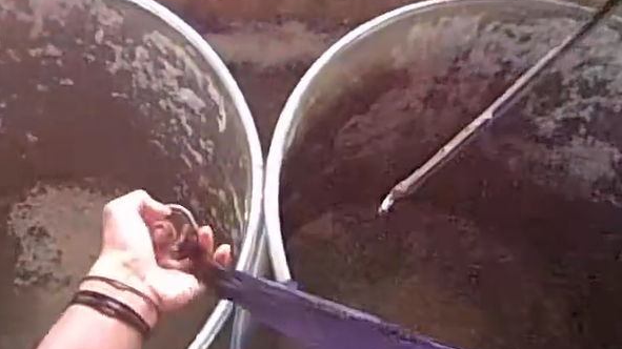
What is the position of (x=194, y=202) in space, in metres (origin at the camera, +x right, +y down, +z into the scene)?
(-0.265, 0.062, 1.497)

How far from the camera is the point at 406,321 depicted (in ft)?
5.29

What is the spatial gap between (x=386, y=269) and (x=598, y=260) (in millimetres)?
433

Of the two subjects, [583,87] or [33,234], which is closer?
[583,87]

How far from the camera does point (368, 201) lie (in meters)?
1.54

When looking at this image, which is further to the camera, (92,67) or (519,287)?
(519,287)

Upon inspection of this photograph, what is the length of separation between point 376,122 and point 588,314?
0.58 meters

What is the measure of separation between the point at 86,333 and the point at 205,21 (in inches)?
65.51

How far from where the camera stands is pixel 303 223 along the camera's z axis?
1.58 m

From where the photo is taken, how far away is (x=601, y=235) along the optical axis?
1485mm

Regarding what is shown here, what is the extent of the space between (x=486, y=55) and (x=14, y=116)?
3.194ft

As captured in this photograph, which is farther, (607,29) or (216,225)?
(216,225)

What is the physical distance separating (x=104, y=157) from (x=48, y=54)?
30.4cm

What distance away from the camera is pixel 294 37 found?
84.67 inches

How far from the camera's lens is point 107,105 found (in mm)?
1396

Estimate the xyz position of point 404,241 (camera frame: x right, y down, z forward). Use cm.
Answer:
(20.8, 15.4, 163.1)

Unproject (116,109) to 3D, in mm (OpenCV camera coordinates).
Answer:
(-419, -138, 1406)

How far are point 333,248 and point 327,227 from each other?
5.9cm

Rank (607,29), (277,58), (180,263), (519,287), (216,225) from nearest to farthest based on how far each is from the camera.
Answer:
(180,263), (607,29), (216,225), (519,287), (277,58)

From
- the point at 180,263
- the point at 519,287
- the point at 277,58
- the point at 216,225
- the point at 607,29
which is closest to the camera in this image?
the point at 180,263

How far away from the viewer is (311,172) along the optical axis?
1.53m

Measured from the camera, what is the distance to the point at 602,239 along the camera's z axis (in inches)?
58.42

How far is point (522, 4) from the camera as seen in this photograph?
1204 millimetres
